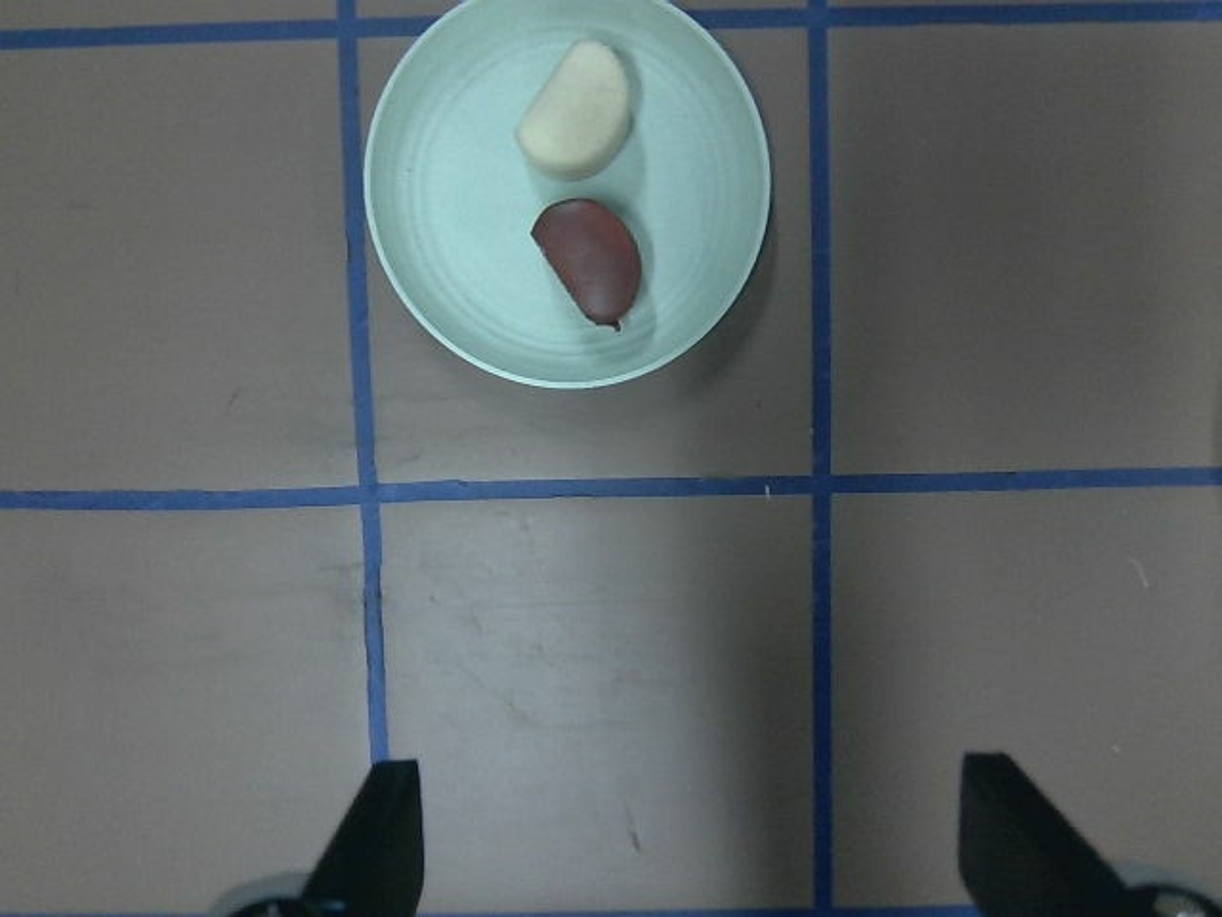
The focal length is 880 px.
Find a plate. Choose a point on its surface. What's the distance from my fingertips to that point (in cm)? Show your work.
Where the fingertips would meet: at (684, 778), depth ≈ 16.0 cm
Plate: at (455, 199), depth ≈ 45.8 cm
Ahead = object depth - fingertip depth = 45.8 - 16.0 = 29.8 cm
Right of the fingertips ≈ -9.7 cm
Down from the fingertips ≈ -19.2 cm
Distance = √(ahead² + right² + down²) = √(29.8² + (-9.7)² + (-19.2)²) = 36.8 cm
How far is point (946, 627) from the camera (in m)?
0.477
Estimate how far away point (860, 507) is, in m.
0.472
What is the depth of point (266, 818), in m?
0.490
